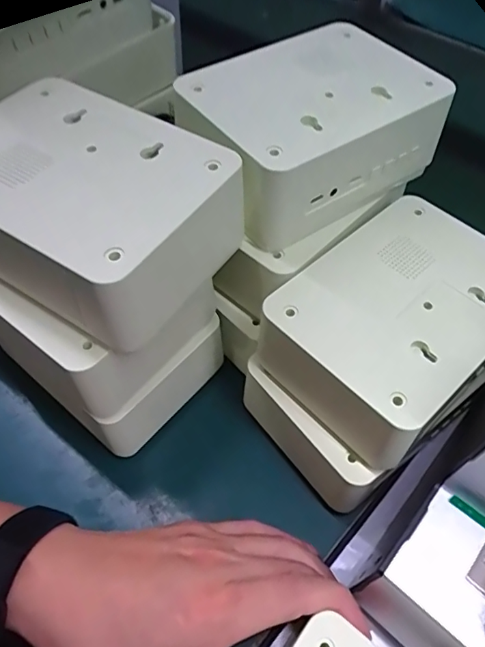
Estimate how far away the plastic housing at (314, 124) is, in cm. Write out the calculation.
Edges: (243, 200), (456, 86)
Physical size ≈ 14.8 cm
Size in the image = sqrt((456 - 243)^2 + (200 - 86)^2) = 242 px
Focal length ≈ 490 px
Depth = focal length * physical size / size in the image = 490 * 14.8 / 242 = 30.0 cm
